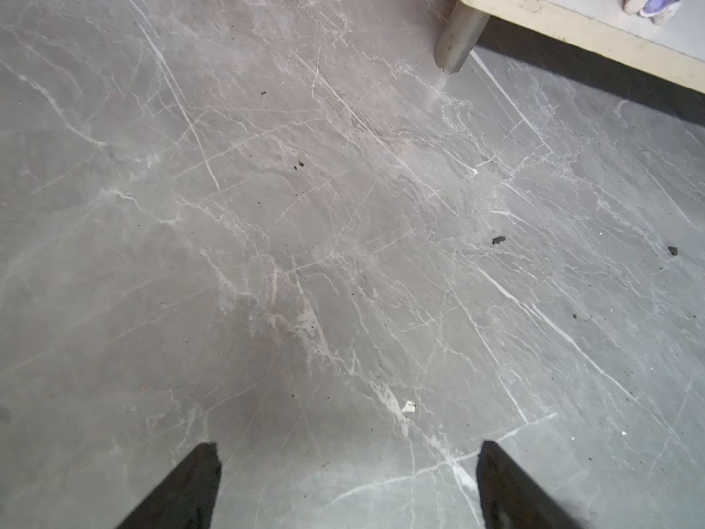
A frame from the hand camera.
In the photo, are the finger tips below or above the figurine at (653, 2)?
below
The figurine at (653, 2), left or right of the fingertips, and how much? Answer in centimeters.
18.2 cm to the right
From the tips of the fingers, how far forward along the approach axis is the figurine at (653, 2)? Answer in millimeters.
174 mm
